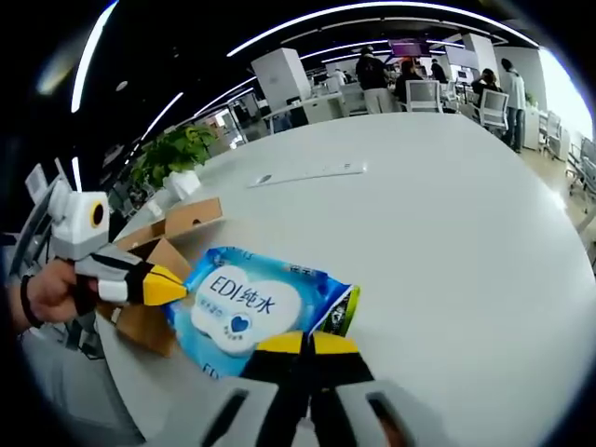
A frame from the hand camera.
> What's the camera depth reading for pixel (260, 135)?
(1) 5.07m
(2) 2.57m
1
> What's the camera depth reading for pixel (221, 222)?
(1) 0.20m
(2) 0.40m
2
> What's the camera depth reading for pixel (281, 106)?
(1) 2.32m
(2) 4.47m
2
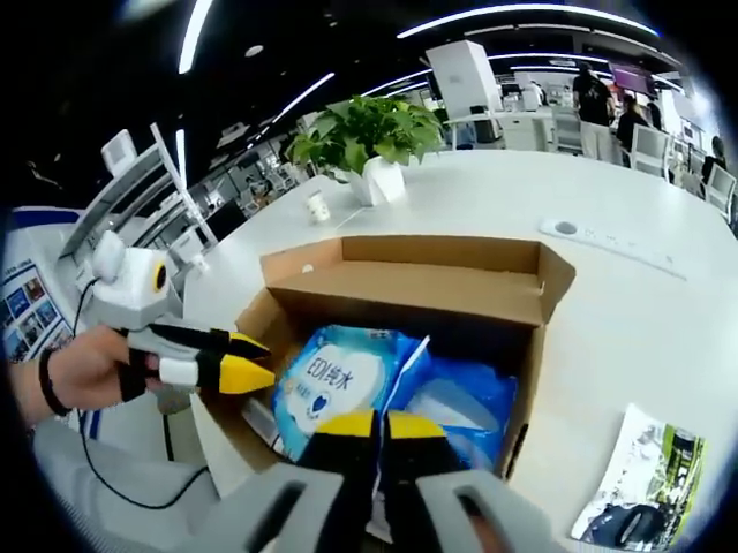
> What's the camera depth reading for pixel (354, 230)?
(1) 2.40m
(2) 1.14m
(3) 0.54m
3
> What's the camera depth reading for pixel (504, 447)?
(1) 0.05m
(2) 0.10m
2
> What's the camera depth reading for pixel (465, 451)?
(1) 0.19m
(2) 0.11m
2
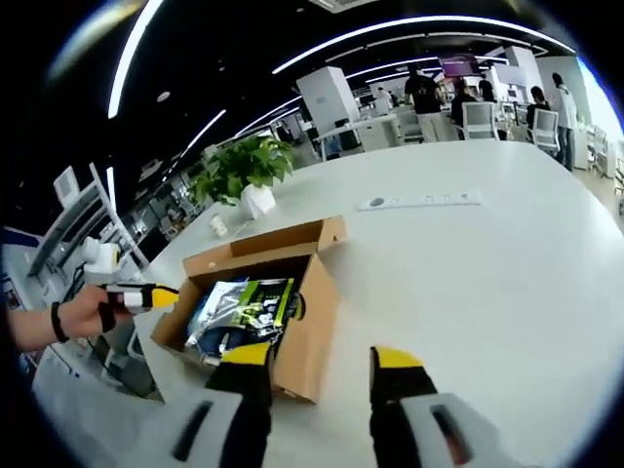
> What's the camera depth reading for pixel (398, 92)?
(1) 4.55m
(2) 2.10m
1
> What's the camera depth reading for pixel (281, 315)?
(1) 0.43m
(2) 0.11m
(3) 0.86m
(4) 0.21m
4
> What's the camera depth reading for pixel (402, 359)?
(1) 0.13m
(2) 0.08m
2
